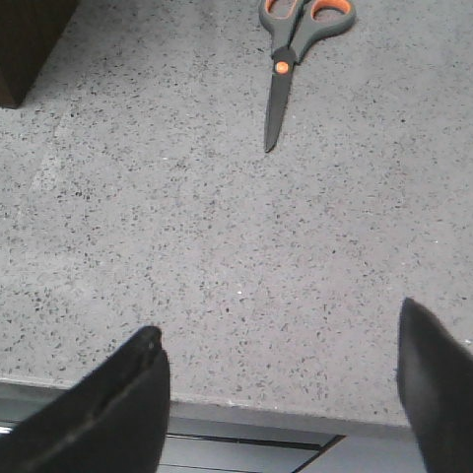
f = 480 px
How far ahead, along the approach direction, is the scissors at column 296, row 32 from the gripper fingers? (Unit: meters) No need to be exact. 0.33 m
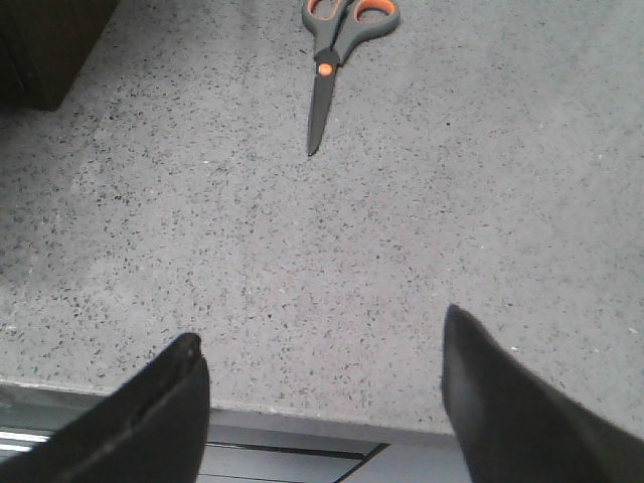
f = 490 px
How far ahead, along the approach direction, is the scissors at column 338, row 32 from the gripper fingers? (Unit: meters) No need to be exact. 0.33 m
